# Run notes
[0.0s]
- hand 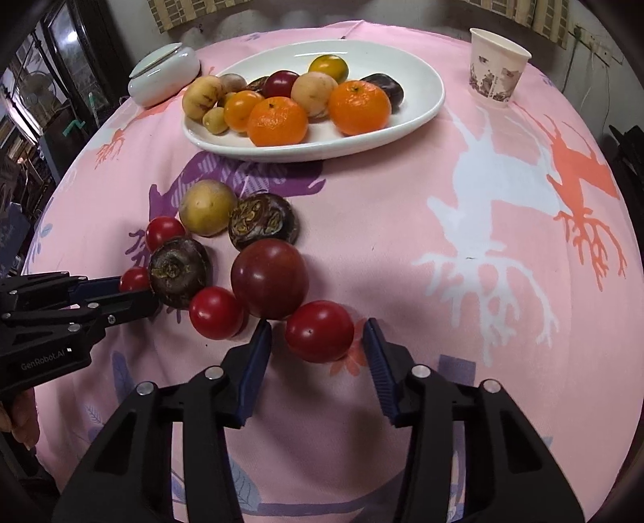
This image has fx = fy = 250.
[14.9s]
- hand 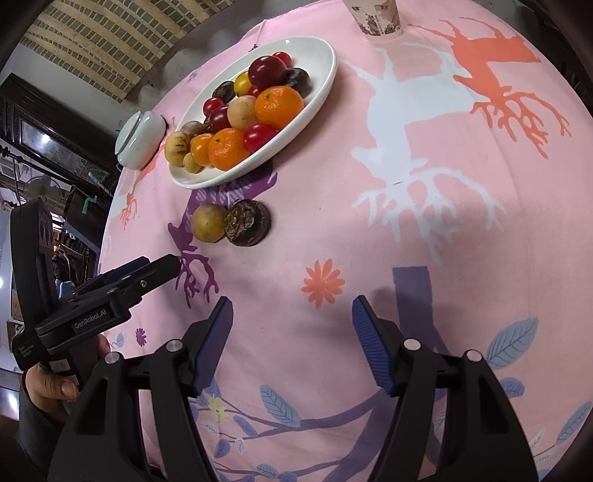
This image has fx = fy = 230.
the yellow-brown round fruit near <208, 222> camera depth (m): 0.20
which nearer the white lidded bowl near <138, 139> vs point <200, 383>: point <200, 383>
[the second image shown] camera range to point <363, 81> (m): 0.18
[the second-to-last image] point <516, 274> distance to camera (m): 0.12
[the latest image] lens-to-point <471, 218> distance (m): 0.11
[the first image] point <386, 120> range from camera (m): 0.15
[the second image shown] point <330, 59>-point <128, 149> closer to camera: point <330, 59>
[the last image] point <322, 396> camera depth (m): 0.14
